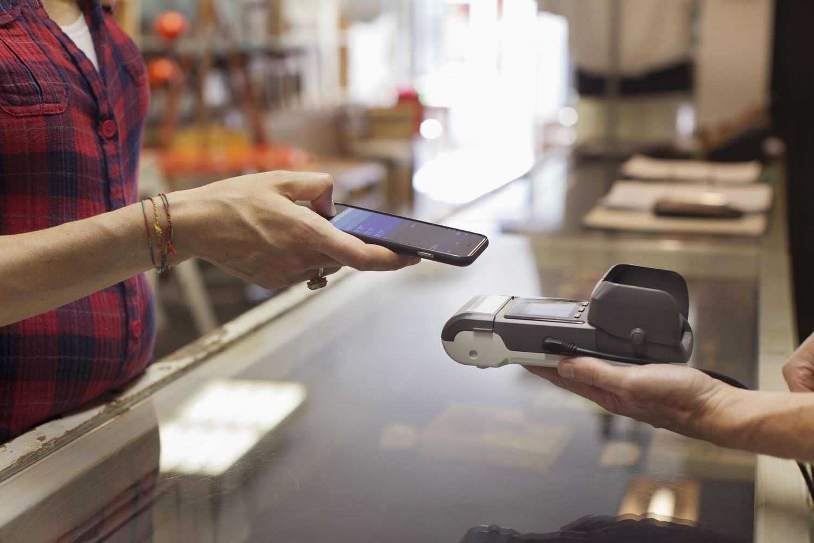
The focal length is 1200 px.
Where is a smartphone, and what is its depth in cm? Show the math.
Position in the image: (410, 234)
Edges: (334, 216), (480, 252)
Span in the image = sqrt((480 - 334)**2 + (252 - 216)**2) = 150 px
Real span ~ 10.6 cm
Depth = focal length * real span / span in the image = 1200 * 10.6 / 150 = 84.8 cm
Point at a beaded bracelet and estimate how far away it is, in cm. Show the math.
Position in the image: (160, 234)
Edges: (159, 194), (164, 270)
Span in the image = sqrt((164 - 159)**2 + (270 - 194)**2) = 76 px
Real span ~ 5.1 cm
Depth = focal length * real span / span in the image = 1200 * 5.1 / 76 = 80.5 cm
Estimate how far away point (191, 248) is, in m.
0.81
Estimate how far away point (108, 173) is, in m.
0.91
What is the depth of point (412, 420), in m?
0.89
